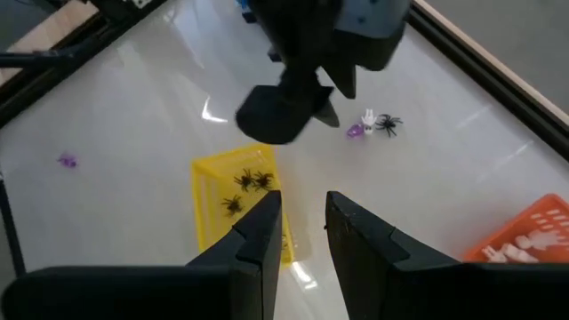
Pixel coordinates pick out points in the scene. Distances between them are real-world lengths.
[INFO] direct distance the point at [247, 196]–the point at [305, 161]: 10 cm
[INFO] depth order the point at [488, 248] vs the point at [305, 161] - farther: the point at [305, 161]
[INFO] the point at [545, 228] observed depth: 31 cm
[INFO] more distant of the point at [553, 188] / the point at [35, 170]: the point at [35, 170]
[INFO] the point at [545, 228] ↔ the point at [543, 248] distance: 2 cm
